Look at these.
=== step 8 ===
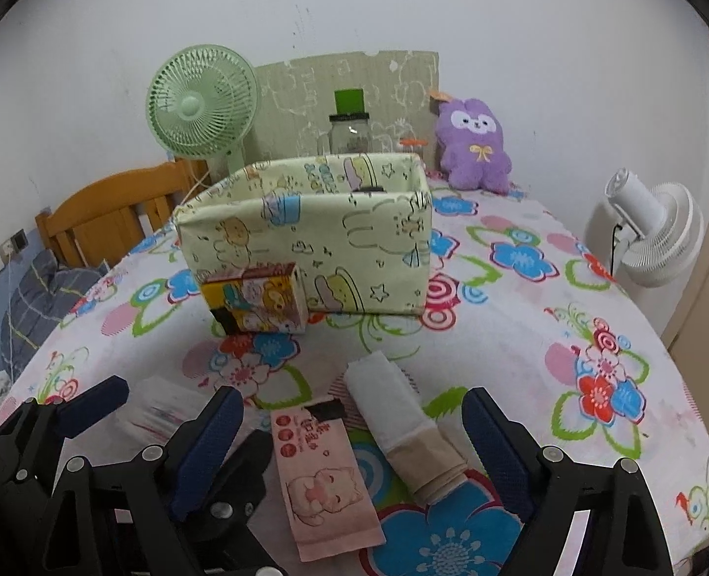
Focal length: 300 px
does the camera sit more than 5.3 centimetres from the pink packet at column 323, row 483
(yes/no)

Yes

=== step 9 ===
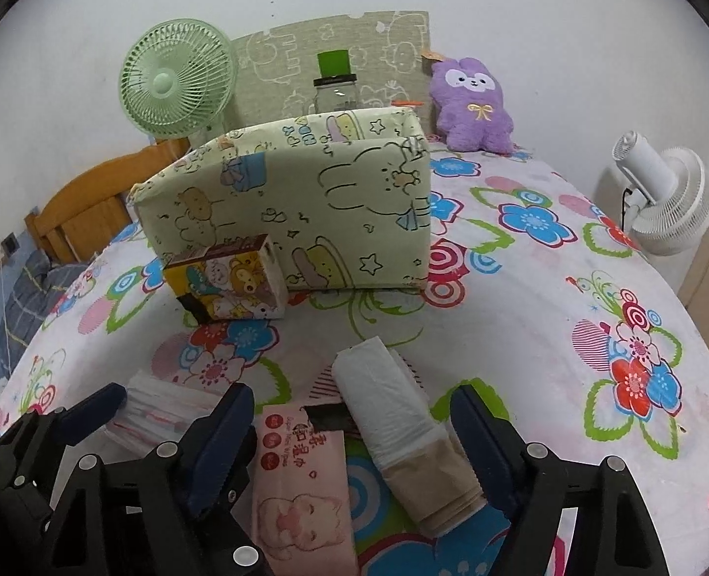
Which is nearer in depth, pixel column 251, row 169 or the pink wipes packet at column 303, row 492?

pink wipes packet at column 303, row 492

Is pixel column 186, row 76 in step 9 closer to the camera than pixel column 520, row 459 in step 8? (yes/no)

No

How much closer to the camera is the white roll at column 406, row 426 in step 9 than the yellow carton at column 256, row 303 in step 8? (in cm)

9.3

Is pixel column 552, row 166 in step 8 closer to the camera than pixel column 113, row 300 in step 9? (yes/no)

No

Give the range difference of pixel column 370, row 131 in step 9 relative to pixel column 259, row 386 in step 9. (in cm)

10.5

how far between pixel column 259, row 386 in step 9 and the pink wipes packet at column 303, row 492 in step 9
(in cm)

6.8

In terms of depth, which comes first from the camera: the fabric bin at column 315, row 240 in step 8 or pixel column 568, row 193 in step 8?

fabric bin at column 315, row 240 in step 8

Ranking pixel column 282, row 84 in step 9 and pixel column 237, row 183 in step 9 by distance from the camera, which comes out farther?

pixel column 282, row 84 in step 9

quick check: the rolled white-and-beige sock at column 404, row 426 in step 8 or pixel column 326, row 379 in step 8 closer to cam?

rolled white-and-beige sock at column 404, row 426 in step 8

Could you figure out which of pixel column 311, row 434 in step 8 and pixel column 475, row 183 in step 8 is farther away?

pixel column 475, row 183 in step 8

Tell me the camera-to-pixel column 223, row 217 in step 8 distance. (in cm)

19.4

